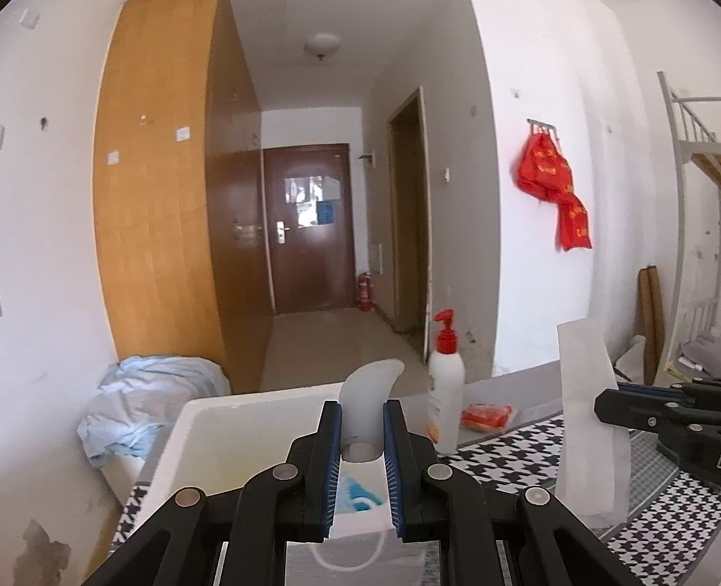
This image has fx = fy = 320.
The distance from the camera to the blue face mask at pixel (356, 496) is 16.2 centimetres.
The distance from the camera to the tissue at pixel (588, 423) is 13.2 centimetres.
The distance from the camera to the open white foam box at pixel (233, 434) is 26.3 centimetres.
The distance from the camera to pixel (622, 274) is 160.2 centimetres.
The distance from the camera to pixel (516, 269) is 141.1 centimetres.
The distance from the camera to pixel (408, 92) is 212.2 centimetres.
